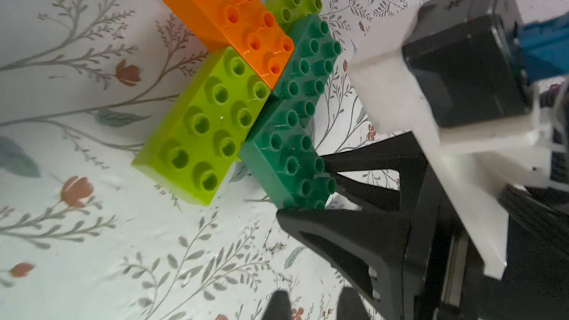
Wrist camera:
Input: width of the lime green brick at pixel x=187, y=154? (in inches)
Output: 1.3 in
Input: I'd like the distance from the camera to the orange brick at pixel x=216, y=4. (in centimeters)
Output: 15.7 cm or so.
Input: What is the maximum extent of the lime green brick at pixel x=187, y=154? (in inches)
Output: It's 2.5 in long.
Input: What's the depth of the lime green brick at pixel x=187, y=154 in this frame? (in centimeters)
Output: 13.8 cm, roughly.
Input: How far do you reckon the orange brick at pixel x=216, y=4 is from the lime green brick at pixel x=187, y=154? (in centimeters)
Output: Straight line: 6.9 cm.
